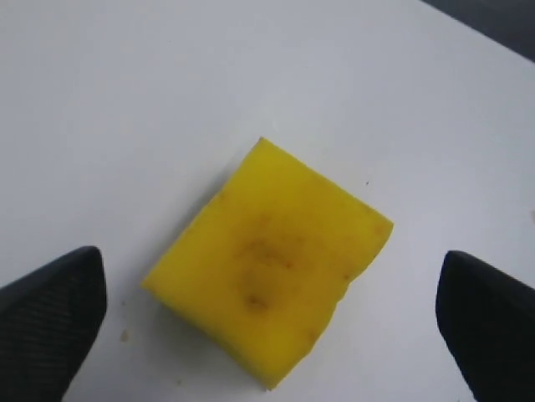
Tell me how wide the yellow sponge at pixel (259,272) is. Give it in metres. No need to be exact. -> The yellow sponge at pixel (259,272) measures 0.10 m across.
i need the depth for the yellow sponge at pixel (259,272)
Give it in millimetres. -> The range from the camera to the yellow sponge at pixel (259,272) is 250 mm.
